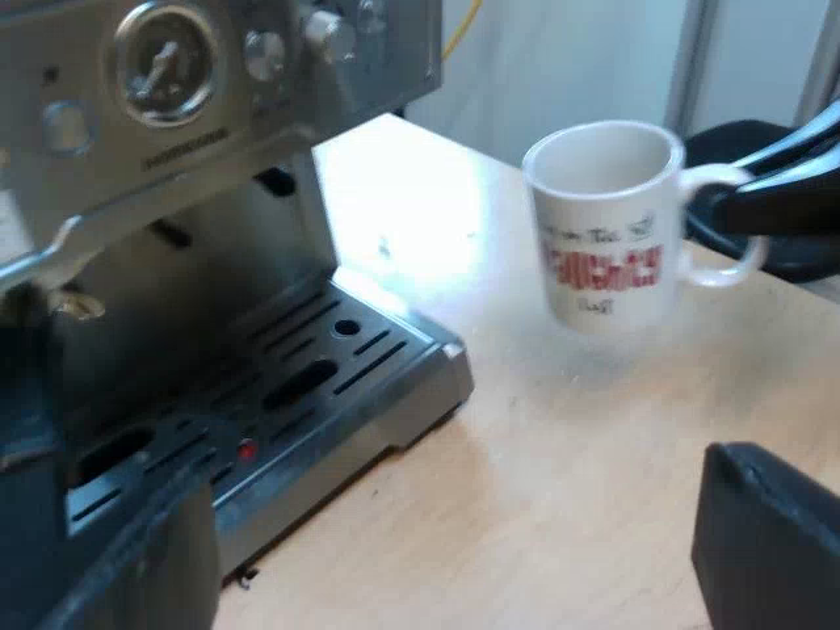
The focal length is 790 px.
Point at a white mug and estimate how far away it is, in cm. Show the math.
Location: (607, 223)
Edges: (629, 121), (665, 313)
Span in the image = √((665 - 629)² + (313 - 121)²) = 195 px
Physical span ≈ 10.8 cm
Distance from the camera = focal length · physical span / span in the image = 790 · 10.8 / 195 = 43.8 cm
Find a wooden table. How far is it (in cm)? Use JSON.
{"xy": [551, 473], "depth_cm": 50.9}
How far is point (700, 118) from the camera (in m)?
1.322
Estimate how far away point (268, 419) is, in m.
0.461
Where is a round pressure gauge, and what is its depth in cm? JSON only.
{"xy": [164, 59], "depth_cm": 28.4}
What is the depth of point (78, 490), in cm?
42.3
